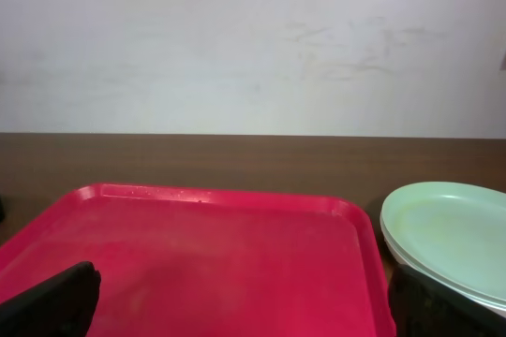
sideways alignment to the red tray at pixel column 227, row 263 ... Left 1.7 centimeters
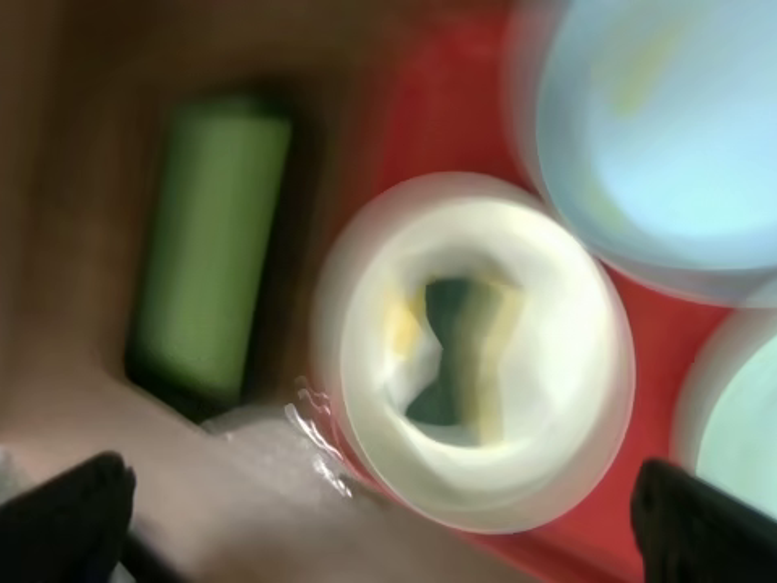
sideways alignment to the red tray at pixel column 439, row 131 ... Right 3.6 centimeters
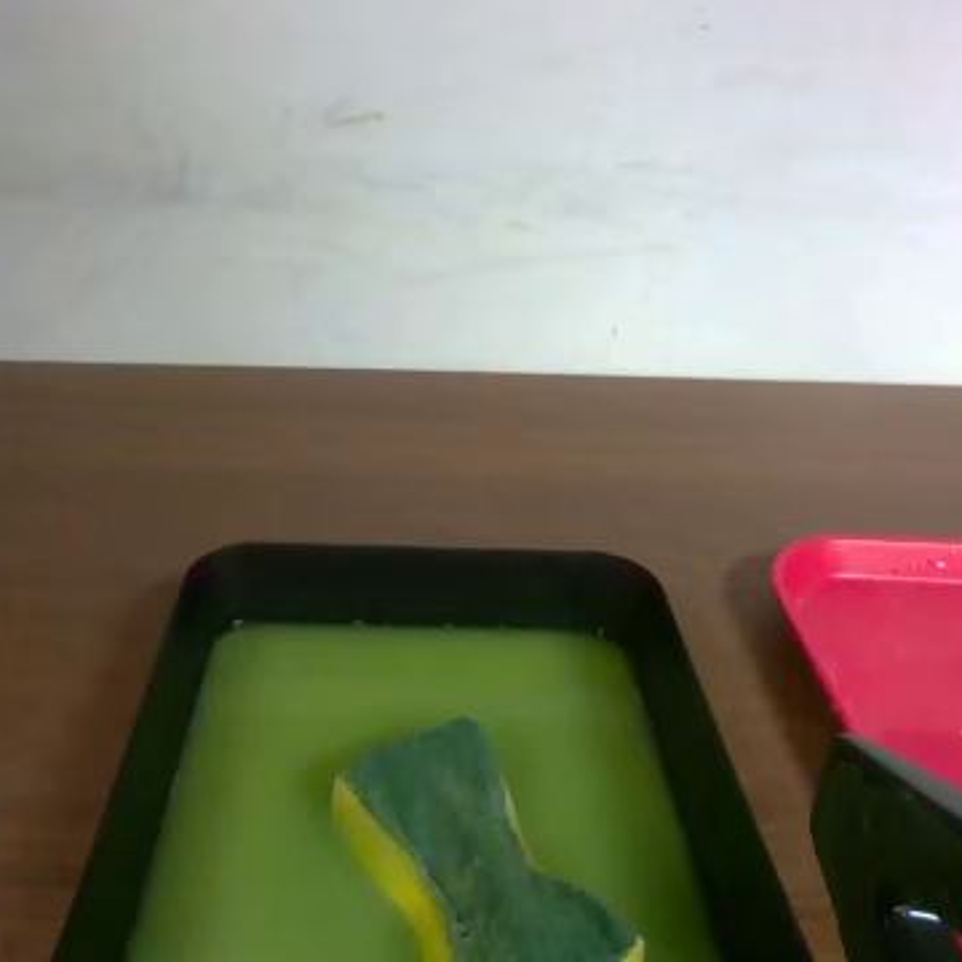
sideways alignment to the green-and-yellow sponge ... Right 0.9 centimeters
